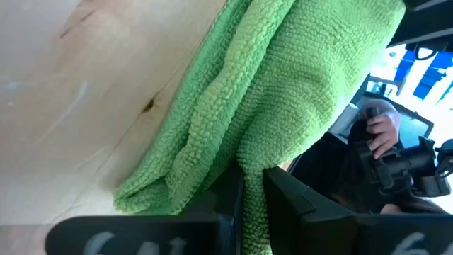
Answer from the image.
the cloth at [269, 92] lateral position vs fingertips (metres; count right as positive) = 0.007
